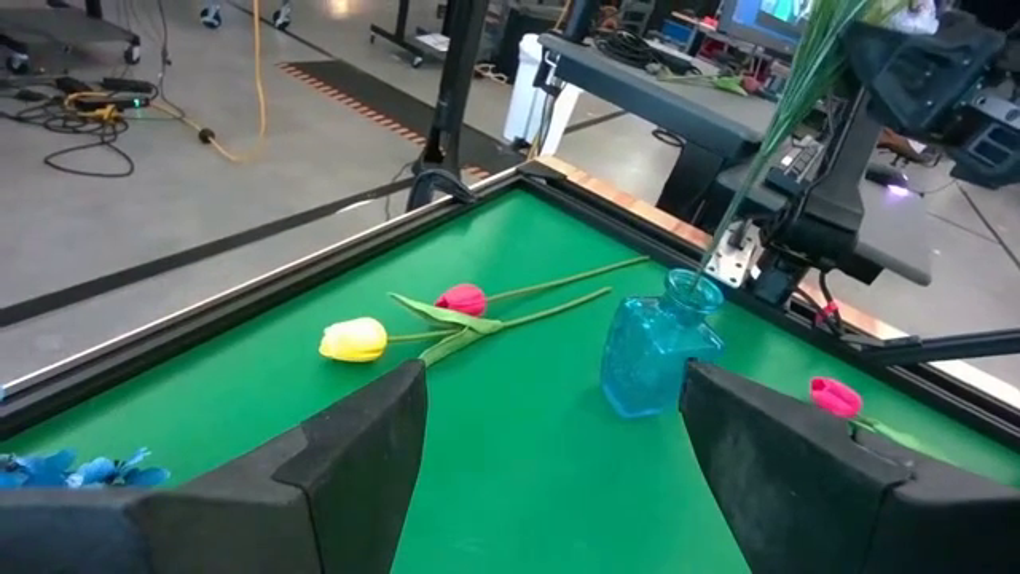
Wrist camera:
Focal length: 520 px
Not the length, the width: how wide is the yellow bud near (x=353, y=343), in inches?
About 1.2 inches across.
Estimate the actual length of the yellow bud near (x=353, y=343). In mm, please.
46 millimeters, roughly.
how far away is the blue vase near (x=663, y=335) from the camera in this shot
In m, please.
It's roughly 0.385 meters from the lens.
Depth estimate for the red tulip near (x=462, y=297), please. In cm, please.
Close to 46.6 centimeters.
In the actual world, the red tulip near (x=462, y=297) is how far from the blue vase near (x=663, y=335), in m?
Just about 0.180 meters.
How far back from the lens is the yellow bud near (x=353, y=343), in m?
The camera is 0.384 meters from the yellow bud near (x=353, y=343).
